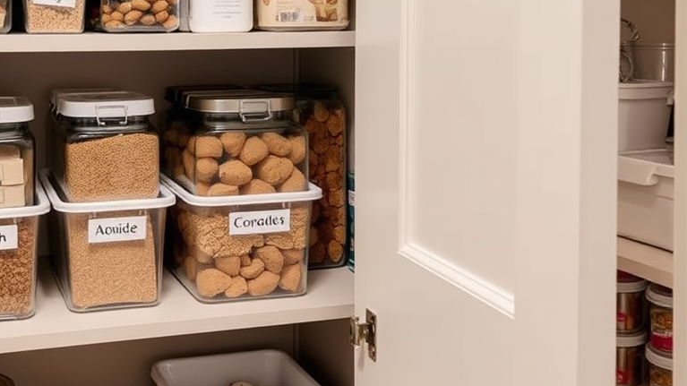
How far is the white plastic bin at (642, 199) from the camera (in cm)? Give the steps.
Endpoints: (666, 147), (664, 250)
Physical size ≈ 12.6 cm
Apparent size = √((666 - 664)² + (250 - 147)²) = 103 px
Focal length ≈ 980 px
Depth = focal length × physical size / apparent size = 980 × 12.6 / 103 = 119.9 cm
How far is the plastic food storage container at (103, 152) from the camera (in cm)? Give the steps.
Endpoints: (103, 89), (103, 202)
Physical size ≈ 17.5 cm
Apparent size = 202 - 89 = 113 px
Depth = focal length × physical size / apparent size = 980 × 17.5 / 113 = 151.8 cm
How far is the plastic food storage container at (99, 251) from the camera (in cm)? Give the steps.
Endpoints: (43, 175), (157, 303)
Physical size ≈ 26.4 cm
Apparent size = √((157 - 43)² + (303 - 175)²) = 171 px
Depth = focal length × physical size / apparent size = 980 × 26.4 / 171 = 151.3 cm
